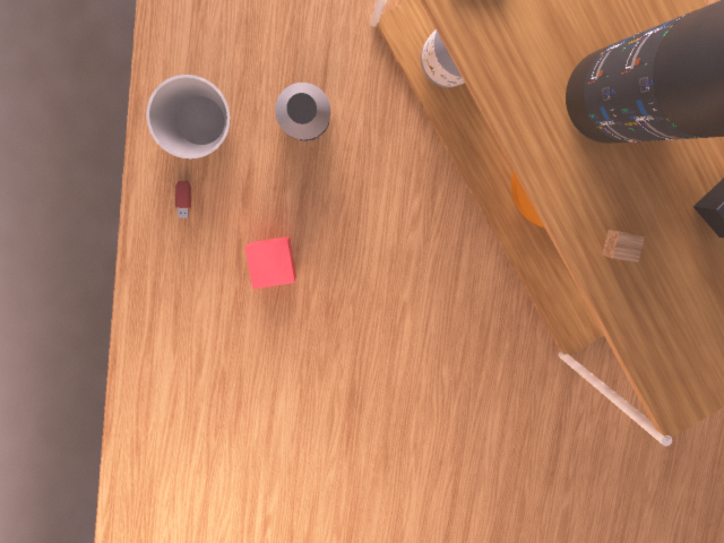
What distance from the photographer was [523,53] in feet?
1.779

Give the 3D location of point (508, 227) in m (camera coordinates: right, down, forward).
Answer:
(0.178, -0.053, 0.825)

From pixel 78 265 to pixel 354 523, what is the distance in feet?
2.234

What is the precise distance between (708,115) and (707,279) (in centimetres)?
25.5

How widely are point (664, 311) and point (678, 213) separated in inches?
3.34

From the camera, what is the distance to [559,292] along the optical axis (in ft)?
2.762

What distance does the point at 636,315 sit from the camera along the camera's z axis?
0.582 metres

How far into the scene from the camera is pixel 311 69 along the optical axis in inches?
31.47

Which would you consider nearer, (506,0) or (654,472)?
(506,0)

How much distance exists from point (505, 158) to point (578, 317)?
0.719 feet

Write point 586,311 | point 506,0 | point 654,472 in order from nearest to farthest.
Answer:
point 506,0
point 586,311
point 654,472

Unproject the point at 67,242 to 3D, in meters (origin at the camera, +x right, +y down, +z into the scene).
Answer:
(-0.493, -0.048, 1.149)

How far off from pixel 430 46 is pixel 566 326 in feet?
1.248

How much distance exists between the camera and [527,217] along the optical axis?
0.813 m

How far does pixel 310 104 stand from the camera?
2.233 feet

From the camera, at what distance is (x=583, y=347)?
0.855 meters

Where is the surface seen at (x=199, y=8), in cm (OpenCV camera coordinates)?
(-18.5, -30.0, 78.2)

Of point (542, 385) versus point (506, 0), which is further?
point (542, 385)

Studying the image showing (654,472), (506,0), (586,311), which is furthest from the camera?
(654,472)

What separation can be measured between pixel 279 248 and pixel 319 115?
163mm

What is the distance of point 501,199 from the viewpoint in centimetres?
81.9

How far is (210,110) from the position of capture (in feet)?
2.615

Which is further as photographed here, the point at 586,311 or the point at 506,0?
the point at 586,311
